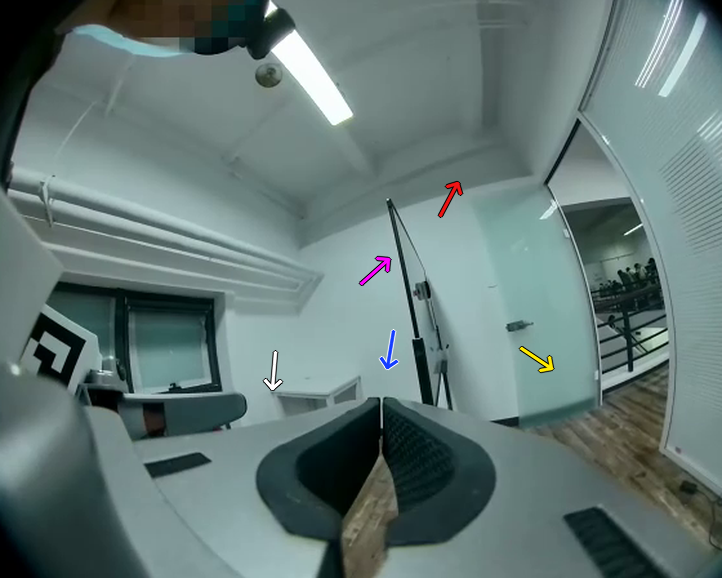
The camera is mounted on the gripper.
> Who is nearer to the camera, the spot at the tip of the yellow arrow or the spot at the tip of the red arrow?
The spot at the tip of the yellow arrow.
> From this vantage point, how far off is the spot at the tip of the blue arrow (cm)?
197 cm.
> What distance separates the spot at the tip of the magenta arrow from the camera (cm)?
215 cm.
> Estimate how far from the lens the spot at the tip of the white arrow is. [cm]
192 cm.
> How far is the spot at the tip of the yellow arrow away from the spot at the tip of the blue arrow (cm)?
163 cm.
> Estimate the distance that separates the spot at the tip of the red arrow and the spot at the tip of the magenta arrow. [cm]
124 cm.
